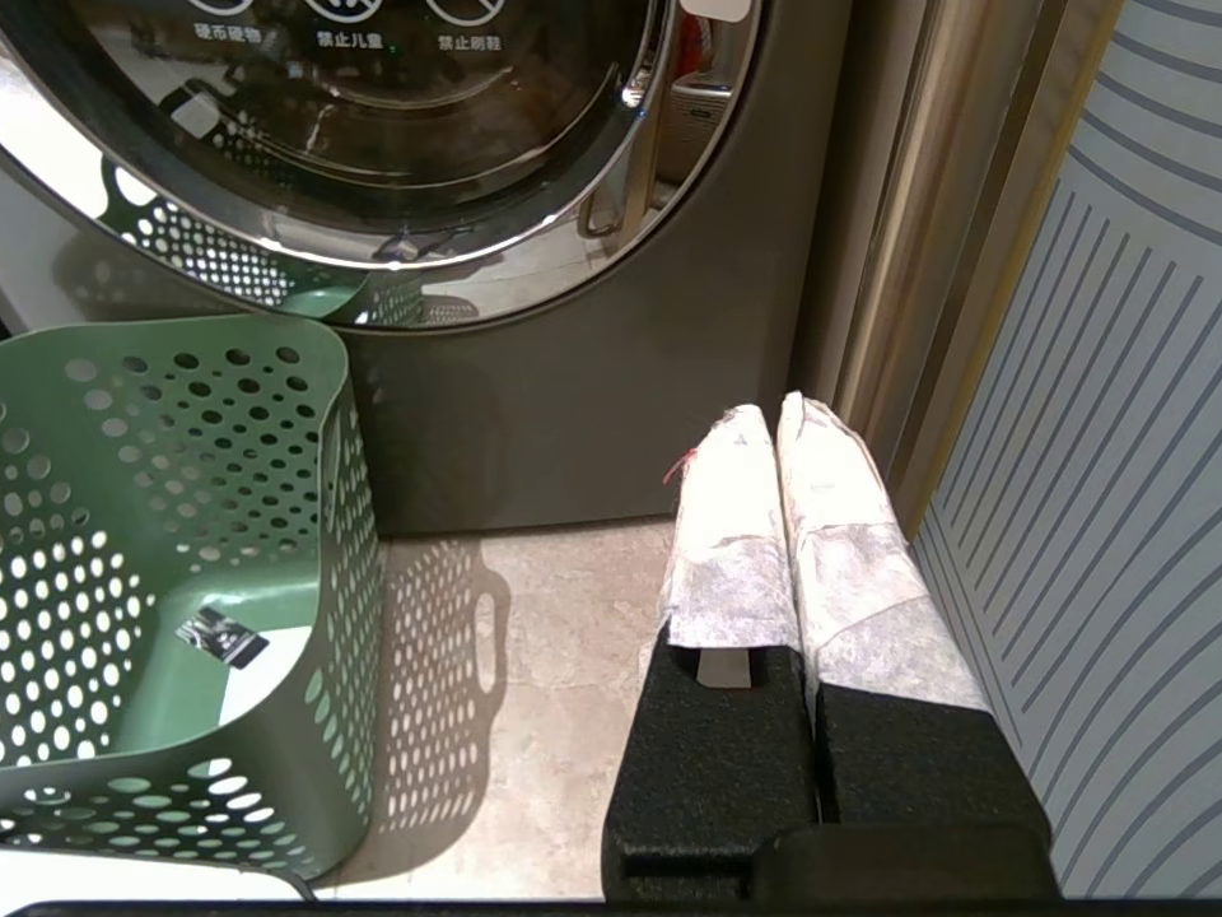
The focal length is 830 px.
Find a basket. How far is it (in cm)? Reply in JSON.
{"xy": [119, 573], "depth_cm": 74.1}
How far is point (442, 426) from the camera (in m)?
0.770
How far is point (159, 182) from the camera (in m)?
0.562
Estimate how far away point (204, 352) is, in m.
0.665
